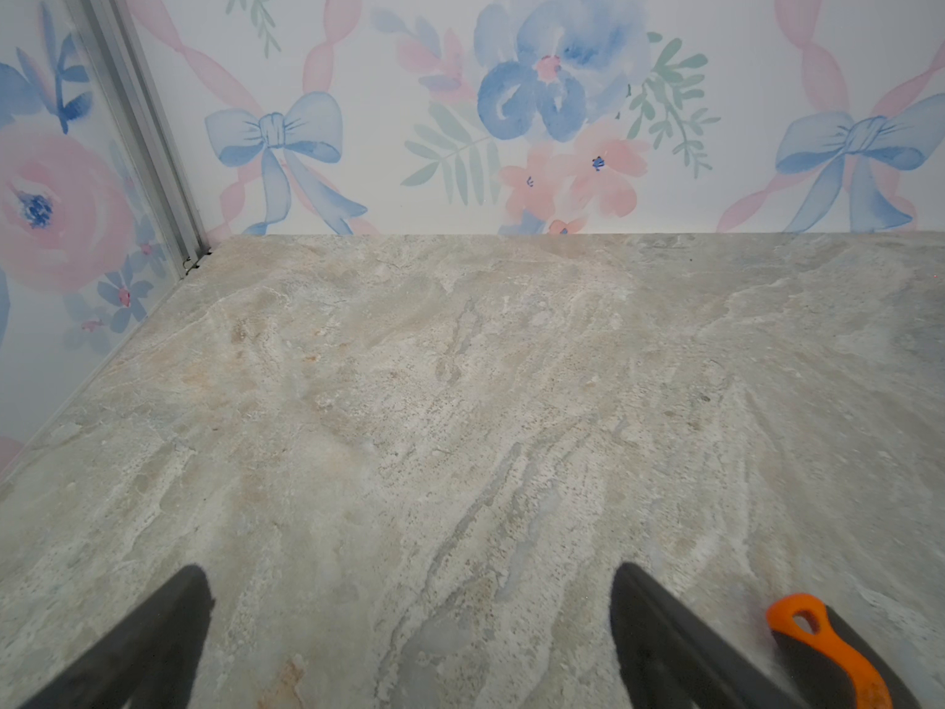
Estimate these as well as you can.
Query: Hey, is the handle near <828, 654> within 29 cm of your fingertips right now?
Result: yes
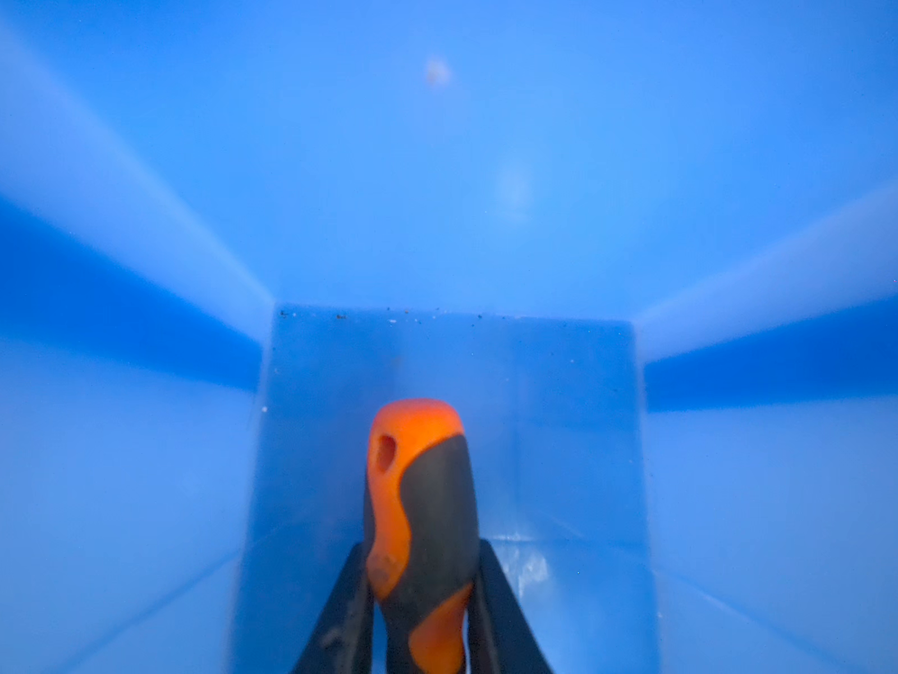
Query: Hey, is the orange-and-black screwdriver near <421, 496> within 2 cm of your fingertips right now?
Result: no
